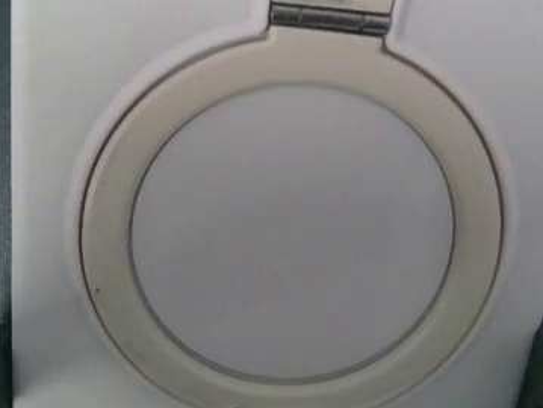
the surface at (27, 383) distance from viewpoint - 8.7 centimetres
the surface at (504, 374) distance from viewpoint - 9.2 centimetres
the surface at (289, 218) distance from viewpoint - 8.0 centimetres
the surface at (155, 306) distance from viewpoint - 8.3 centimetres
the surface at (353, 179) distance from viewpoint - 7.9 centimetres
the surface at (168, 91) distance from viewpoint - 7.3 centimetres
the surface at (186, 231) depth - 8.0 centimetres
